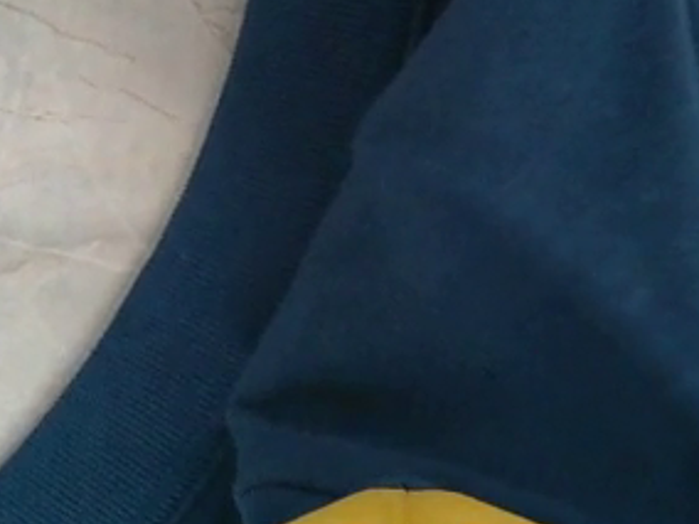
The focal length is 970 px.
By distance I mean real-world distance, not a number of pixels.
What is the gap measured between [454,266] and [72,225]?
0.176ft

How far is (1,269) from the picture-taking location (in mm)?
136

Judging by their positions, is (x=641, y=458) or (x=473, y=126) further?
(x=641, y=458)

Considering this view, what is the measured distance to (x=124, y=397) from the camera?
0.460 ft

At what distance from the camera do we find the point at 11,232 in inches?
5.30

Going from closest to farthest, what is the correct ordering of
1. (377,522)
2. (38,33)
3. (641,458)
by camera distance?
(377,522) < (38,33) < (641,458)

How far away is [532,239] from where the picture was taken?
138 millimetres

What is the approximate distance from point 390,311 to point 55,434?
50 mm

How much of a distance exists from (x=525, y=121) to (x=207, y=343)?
2.15 inches

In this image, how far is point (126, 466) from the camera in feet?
0.466

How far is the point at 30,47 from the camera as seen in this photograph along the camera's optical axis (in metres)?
0.128

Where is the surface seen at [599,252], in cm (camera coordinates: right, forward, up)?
(3.7, 14.0, 0.2)

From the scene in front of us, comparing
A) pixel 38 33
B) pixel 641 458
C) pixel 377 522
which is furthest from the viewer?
pixel 641 458

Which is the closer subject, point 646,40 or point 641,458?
point 646,40

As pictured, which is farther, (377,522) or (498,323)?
(498,323)

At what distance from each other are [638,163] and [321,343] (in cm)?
5.3

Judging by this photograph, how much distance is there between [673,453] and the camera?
0.153 m

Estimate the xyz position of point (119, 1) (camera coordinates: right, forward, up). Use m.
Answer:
(-0.031, 0.128, 0.035)

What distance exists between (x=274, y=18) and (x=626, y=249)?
0.061 m

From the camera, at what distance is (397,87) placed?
13.1cm

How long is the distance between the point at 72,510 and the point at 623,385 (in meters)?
0.083

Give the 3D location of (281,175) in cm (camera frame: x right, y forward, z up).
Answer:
(-0.9, 13.6, 1.2)

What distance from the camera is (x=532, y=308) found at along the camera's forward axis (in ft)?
0.468
